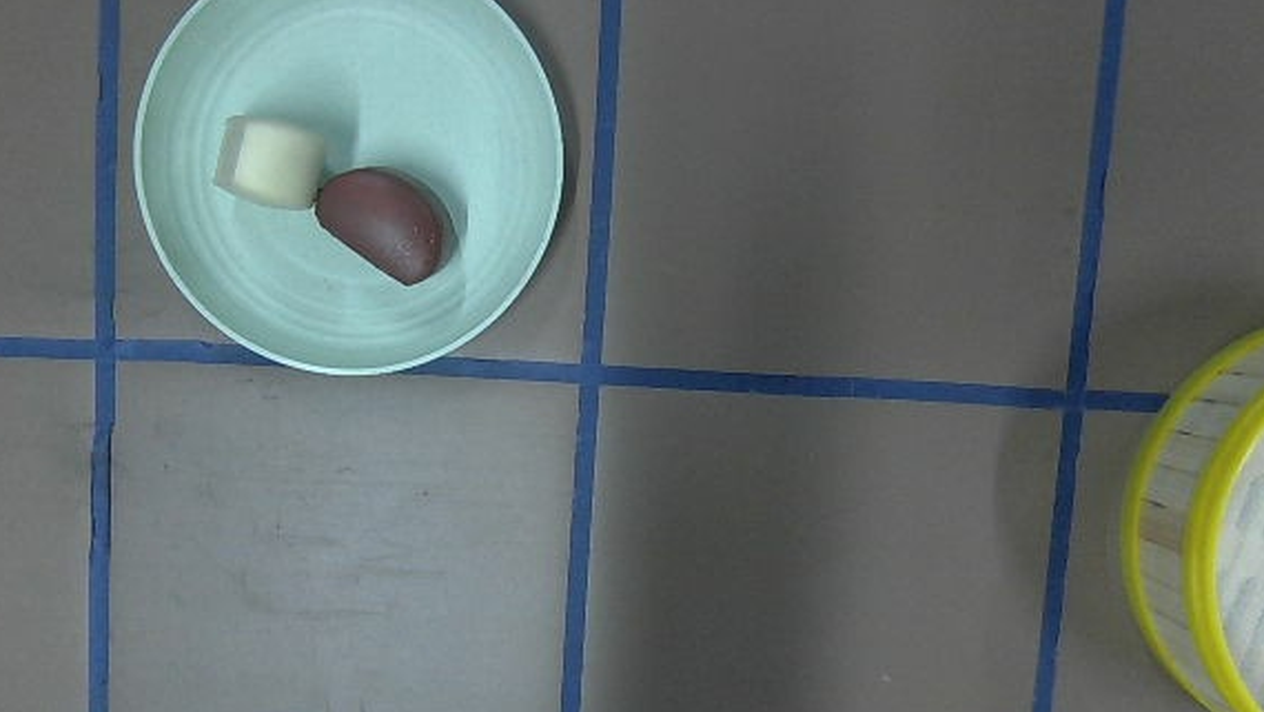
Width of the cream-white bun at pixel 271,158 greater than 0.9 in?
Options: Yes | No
Yes

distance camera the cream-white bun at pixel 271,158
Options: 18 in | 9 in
18 in

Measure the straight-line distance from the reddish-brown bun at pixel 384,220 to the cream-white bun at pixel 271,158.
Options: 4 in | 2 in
2 in

